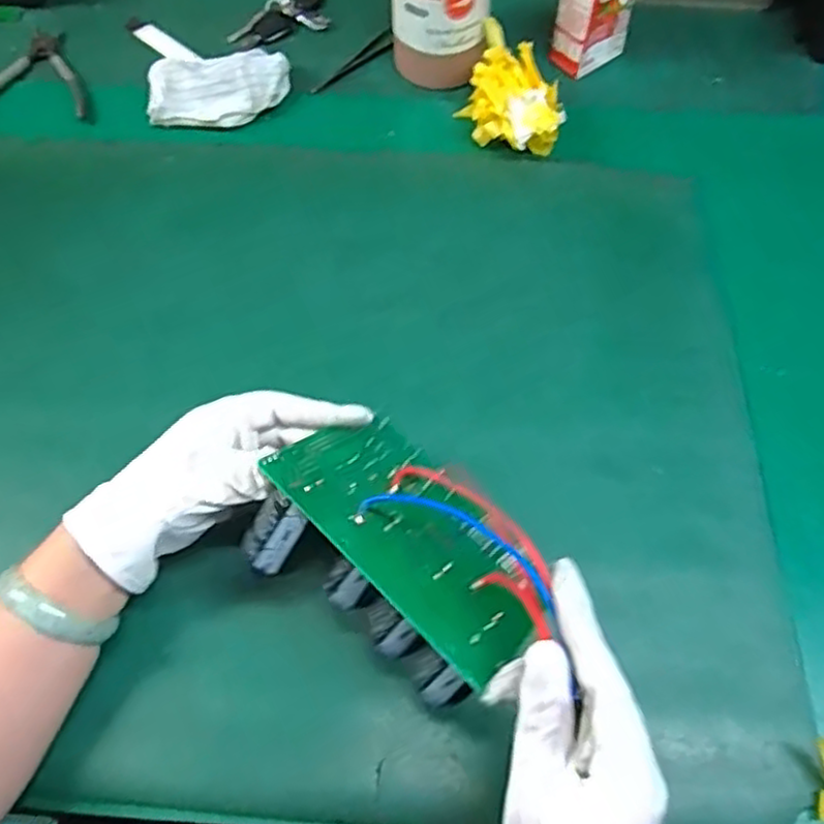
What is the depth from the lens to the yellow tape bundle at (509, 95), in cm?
63.7
